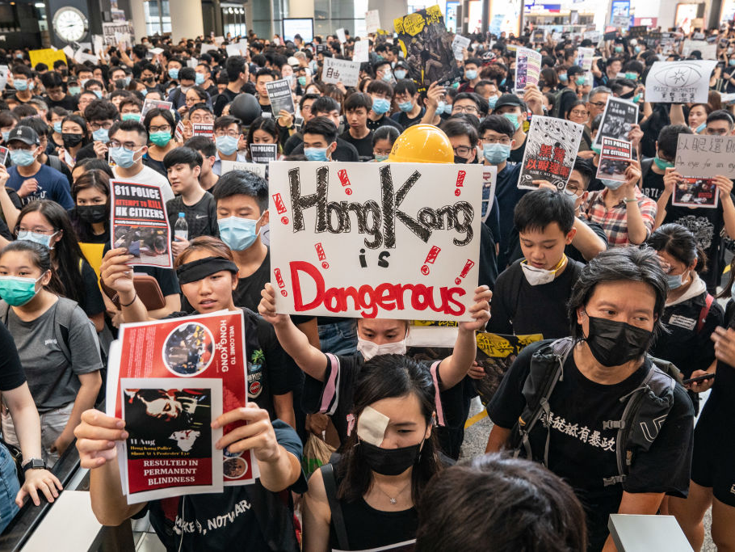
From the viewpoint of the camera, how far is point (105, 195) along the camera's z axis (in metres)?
4.16

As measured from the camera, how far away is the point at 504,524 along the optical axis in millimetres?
1157

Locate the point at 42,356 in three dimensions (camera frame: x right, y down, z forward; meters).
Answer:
(-1.51, 0.37, 3.02)

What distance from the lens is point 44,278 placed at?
10.3 feet

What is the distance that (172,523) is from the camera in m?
2.01

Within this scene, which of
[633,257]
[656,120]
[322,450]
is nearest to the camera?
[633,257]

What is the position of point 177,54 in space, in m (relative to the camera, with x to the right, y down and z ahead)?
(-4.38, -5.10, 14.93)

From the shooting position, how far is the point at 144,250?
2928 millimetres

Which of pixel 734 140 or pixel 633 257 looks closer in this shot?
pixel 633 257

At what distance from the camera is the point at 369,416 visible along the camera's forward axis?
2020 mm

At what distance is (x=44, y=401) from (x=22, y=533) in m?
1.45

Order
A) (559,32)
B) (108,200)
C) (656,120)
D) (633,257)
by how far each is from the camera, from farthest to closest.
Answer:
(559,32)
(656,120)
(108,200)
(633,257)

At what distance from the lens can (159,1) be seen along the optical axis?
29922mm

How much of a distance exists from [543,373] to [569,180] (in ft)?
8.46

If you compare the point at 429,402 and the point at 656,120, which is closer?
the point at 429,402

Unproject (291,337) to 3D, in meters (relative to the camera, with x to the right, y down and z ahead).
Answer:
(-0.28, 0.23, 2.41)

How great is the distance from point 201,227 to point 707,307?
10.1 ft

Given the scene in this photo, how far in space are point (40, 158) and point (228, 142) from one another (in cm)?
165

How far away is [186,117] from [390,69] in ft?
17.7

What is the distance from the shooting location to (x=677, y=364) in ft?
10.9

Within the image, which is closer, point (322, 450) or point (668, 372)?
point (668, 372)

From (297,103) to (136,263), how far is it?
27.5 ft

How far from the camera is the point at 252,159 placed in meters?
5.87
